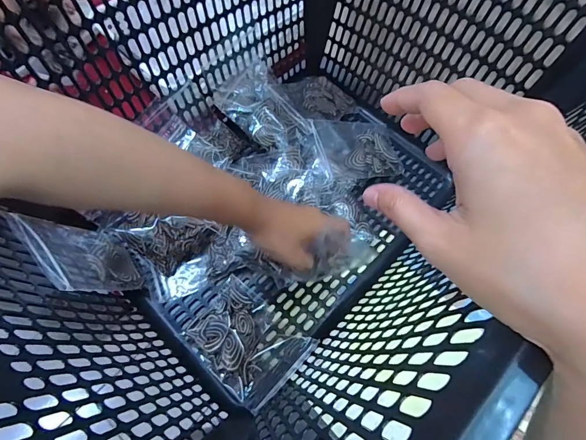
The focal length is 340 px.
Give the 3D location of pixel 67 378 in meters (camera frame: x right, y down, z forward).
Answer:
(-0.138, 0.097, 0.208)

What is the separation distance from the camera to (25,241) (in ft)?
0.994

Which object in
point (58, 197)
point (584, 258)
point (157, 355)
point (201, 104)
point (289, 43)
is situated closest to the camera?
point (584, 258)

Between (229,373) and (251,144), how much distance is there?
323 mm

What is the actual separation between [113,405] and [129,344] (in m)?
0.110

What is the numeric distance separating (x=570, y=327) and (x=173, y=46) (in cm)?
44.1

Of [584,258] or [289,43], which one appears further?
[289,43]

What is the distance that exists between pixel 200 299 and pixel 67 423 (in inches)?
9.72

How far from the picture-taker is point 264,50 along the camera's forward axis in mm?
503

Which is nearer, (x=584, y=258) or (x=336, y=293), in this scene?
(x=584, y=258)

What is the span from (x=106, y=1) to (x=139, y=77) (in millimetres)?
80

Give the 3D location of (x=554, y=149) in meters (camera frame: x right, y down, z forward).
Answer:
(0.087, -0.024, 0.115)

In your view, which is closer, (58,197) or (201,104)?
(58,197)

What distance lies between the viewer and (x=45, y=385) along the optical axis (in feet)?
0.619

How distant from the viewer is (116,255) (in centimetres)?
39.2

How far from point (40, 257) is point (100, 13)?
0.763ft

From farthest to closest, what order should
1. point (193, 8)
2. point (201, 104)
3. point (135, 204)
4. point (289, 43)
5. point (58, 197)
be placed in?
1. point (289, 43)
2. point (201, 104)
3. point (193, 8)
4. point (135, 204)
5. point (58, 197)

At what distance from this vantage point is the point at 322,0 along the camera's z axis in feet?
1.621

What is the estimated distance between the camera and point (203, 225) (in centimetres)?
43.2

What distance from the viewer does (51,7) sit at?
0.298 metres

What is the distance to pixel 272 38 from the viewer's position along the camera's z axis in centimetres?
50.2

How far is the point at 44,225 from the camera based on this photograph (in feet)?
1.144

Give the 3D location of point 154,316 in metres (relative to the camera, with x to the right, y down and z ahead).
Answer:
(-0.169, 0.118, 0.414)
